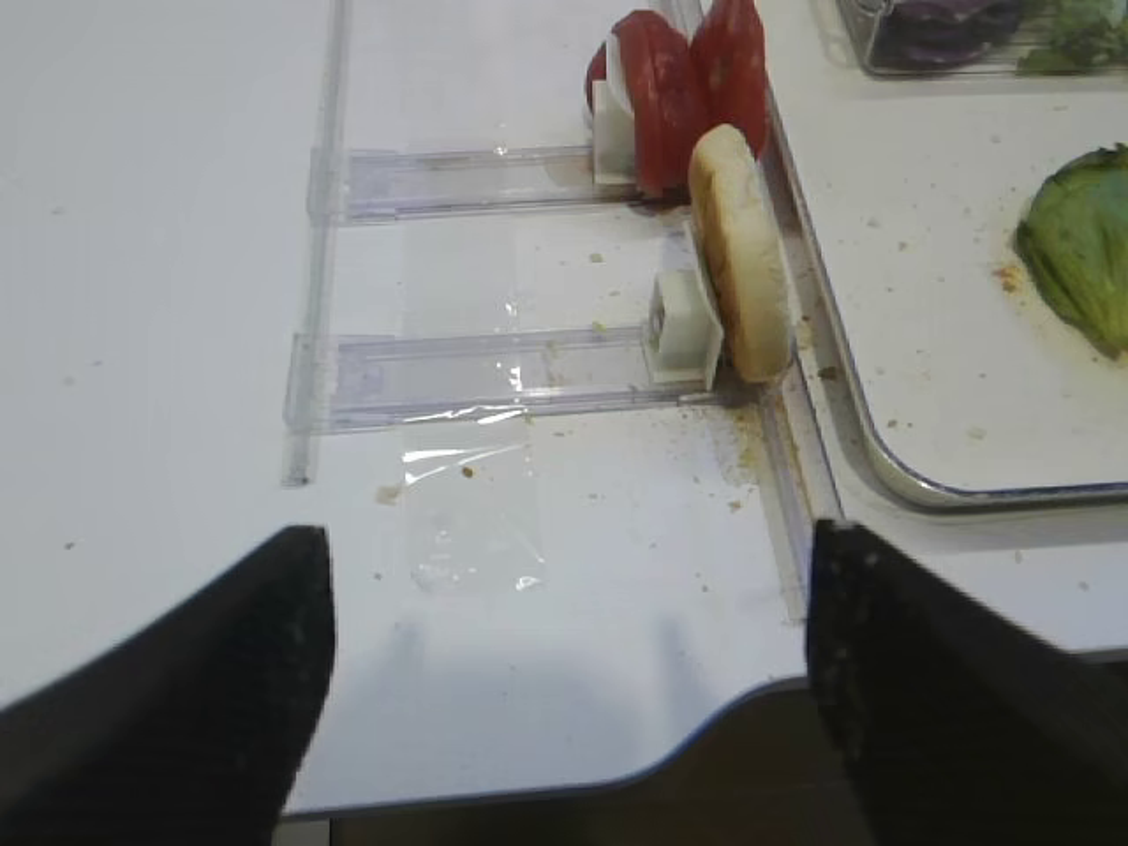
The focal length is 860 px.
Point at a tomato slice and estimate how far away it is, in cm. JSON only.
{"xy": [727, 48], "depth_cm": 34.4}
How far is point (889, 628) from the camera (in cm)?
9.4
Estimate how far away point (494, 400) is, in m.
0.319
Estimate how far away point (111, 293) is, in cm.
34.6
